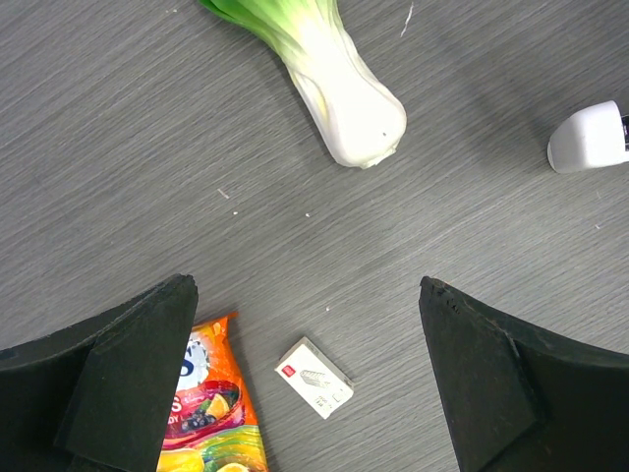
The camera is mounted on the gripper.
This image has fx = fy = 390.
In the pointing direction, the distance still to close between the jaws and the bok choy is 12.2 cm.
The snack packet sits 19.5 cm from the gripper's fingertips.
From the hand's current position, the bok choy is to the right.
